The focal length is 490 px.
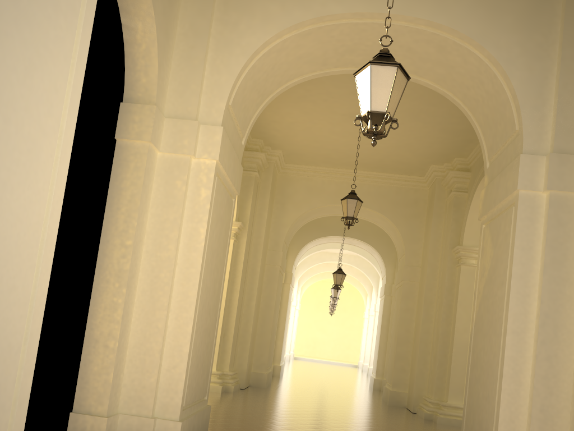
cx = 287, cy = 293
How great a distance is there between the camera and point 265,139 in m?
12.9

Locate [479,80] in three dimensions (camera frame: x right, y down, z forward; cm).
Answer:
(251, -278, 641)

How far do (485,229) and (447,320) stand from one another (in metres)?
5.71

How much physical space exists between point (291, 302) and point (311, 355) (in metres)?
13.5

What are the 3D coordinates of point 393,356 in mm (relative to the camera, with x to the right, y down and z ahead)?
(3104, 1815, 14345)

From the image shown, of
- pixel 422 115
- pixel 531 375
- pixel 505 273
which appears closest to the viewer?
pixel 531 375

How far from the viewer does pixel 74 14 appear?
2709mm

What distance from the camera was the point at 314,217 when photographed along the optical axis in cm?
1568

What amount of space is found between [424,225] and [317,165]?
11.7 feet

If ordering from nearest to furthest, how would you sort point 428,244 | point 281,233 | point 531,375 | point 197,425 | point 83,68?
point 83,68 < point 531,375 < point 197,425 < point 428,244 < point 281,233

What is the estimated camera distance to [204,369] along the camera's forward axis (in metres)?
6.72

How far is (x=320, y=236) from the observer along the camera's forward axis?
62.3 ft

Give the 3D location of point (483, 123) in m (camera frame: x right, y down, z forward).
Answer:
(2.75, -2.38, 6.88)

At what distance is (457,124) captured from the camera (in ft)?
35.2

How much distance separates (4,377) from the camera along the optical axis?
2.48m

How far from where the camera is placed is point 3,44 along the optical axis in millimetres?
2194

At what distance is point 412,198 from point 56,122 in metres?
12.8

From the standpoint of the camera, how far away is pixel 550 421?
17.5ft

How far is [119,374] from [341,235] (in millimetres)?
14281

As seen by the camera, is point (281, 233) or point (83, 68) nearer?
point (83, 68)

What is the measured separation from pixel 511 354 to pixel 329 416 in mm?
5506

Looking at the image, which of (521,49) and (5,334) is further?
(521,49)

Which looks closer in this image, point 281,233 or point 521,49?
point 521,49
